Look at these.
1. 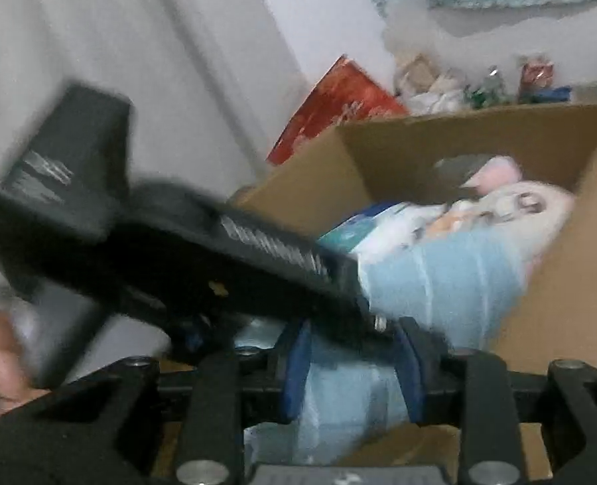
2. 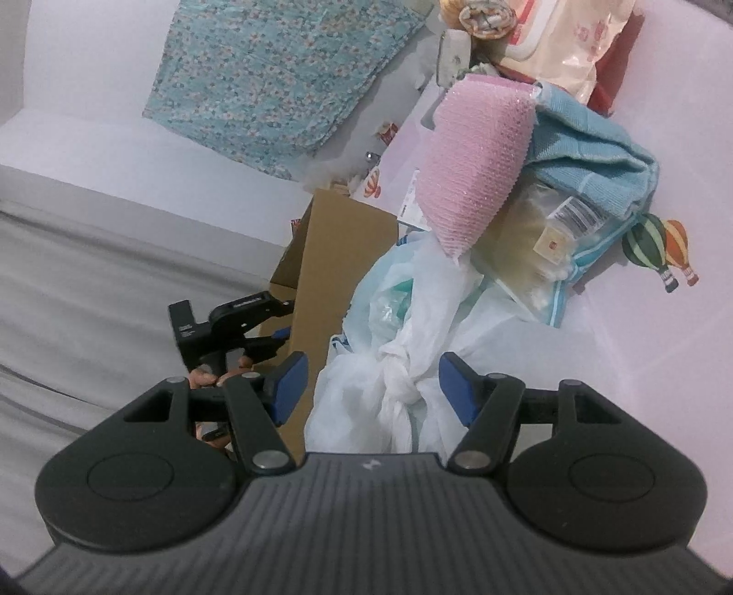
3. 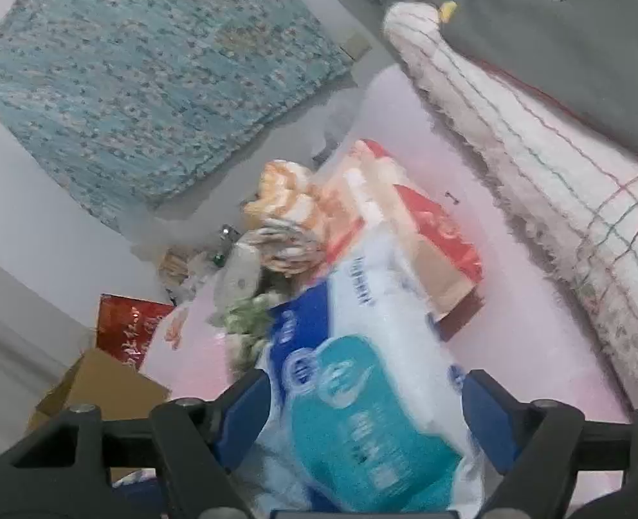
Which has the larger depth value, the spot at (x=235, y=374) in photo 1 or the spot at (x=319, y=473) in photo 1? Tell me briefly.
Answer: Probably the spot at (x=235, y=374) in photo 1.
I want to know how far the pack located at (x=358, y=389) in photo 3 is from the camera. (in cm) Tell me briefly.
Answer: Its depth is about 17.7 cm.
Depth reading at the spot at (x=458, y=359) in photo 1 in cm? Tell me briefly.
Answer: The spot at (x=458, y=359) in photo 1 sits about 9.7 cm away.
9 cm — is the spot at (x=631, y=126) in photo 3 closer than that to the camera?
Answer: No.
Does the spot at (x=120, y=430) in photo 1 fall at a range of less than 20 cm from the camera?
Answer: Yes.
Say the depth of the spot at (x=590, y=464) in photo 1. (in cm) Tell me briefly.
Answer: Maybe 5.4 cm.
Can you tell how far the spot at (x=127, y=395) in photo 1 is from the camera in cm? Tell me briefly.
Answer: 8.1 cm from the camera.
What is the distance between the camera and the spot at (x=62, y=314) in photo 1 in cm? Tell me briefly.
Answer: 17.2 cm, roughly.
